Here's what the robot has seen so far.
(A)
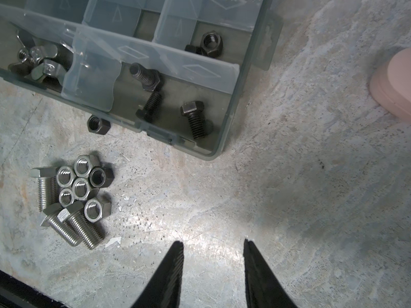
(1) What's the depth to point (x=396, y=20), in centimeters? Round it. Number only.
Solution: 15
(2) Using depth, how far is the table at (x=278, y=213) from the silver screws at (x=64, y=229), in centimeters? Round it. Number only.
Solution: 23
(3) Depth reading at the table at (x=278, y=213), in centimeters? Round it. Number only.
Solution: 16
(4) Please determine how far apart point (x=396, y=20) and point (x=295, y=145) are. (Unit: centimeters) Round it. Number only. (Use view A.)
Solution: 14
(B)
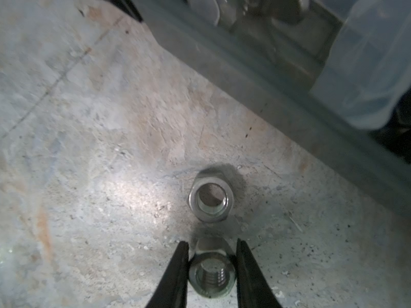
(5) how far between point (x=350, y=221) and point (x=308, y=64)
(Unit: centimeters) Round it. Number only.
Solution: 9
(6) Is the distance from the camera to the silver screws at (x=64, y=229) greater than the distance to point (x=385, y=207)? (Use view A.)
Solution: Yes
